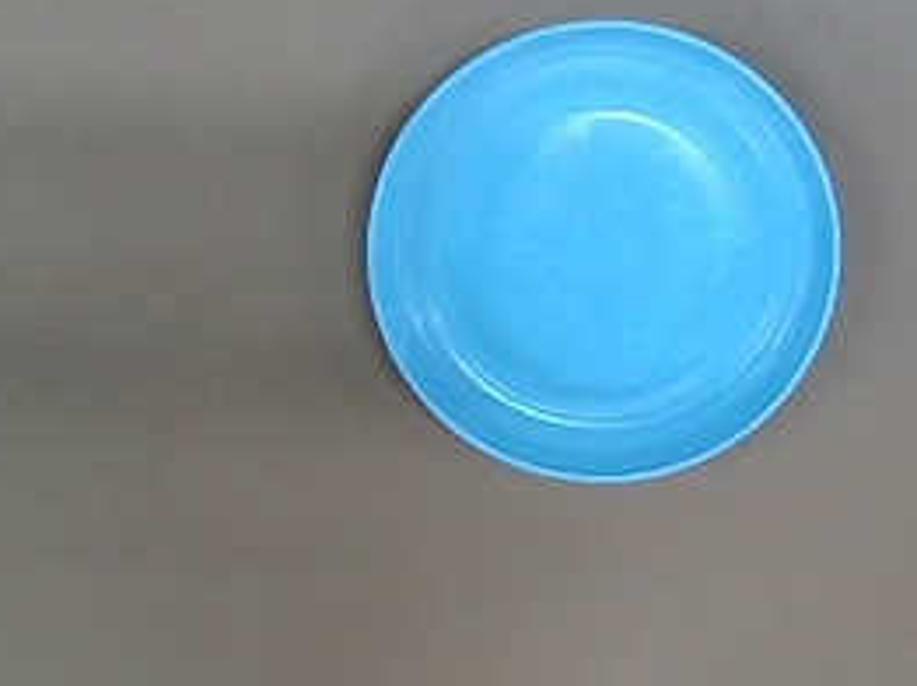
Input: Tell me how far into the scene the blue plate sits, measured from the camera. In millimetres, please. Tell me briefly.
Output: It's about 585 millimeters away.
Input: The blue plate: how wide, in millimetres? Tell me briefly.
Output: It's about 196 millimeters across.
